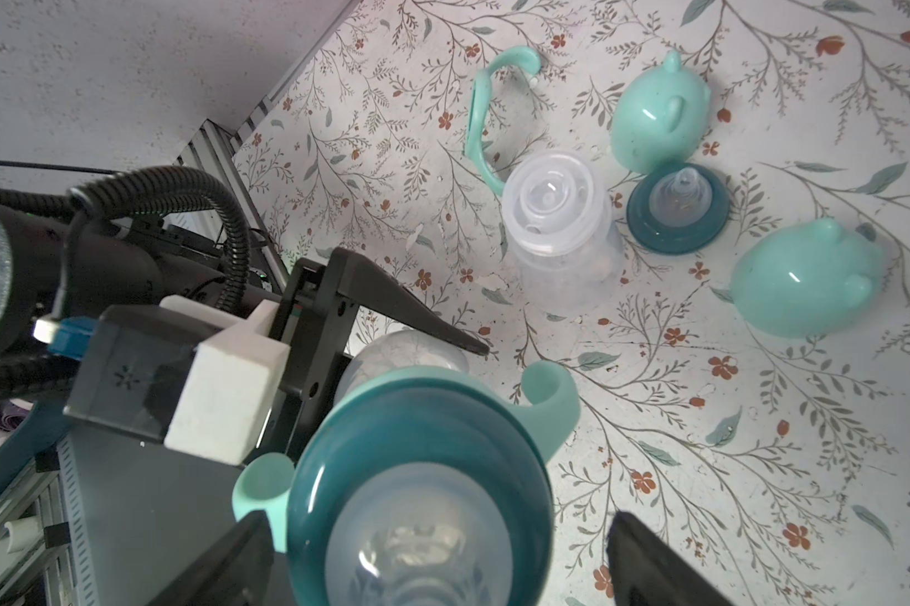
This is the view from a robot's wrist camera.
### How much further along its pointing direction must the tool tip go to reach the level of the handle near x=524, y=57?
0.359 m.

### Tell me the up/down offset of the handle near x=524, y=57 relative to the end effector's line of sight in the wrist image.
0.142 m up.

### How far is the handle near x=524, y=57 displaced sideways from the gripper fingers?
0.076 m right.

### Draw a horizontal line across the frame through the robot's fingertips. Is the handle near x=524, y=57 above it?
Yes.

